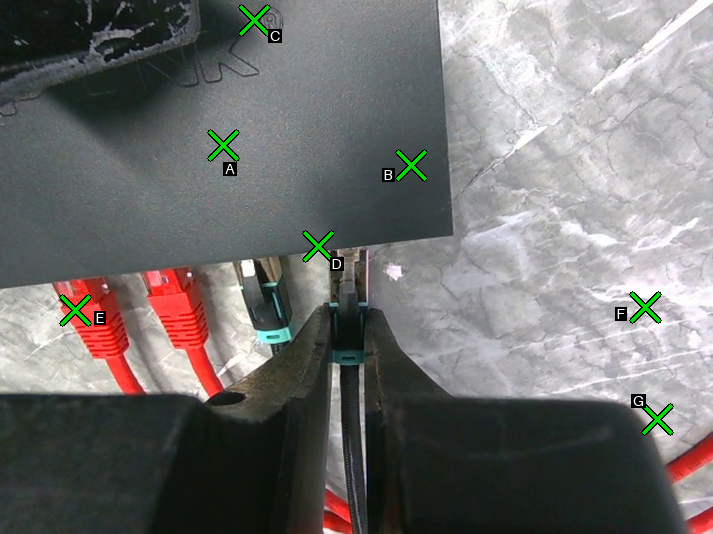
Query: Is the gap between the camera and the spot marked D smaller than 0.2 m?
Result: yes
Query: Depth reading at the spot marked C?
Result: ~0.091 m
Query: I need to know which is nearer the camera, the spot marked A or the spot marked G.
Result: the spot marked A
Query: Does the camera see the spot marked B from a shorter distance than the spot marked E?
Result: yes
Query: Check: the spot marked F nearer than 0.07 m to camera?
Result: no
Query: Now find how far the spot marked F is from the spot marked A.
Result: ~0.140 m
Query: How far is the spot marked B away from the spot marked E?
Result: ~0.114 m
